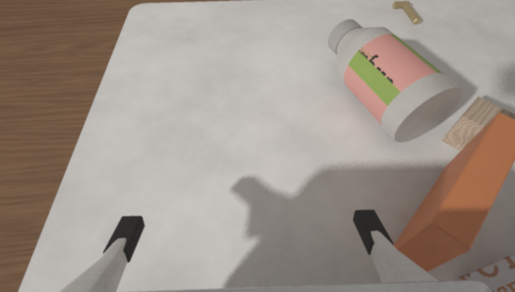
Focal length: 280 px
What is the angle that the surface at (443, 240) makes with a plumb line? 0 degrees
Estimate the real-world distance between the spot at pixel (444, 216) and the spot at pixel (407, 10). 28.5cm
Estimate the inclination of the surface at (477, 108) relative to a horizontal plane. 0 degrees
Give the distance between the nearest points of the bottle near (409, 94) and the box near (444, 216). 2.8cm
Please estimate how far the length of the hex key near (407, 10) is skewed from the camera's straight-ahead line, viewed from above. 4 degrees
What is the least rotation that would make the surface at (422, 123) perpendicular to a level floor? 0 degrees
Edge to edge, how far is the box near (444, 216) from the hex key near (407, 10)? 18.6cm
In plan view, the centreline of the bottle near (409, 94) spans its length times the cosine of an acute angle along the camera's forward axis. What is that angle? 23 degrees
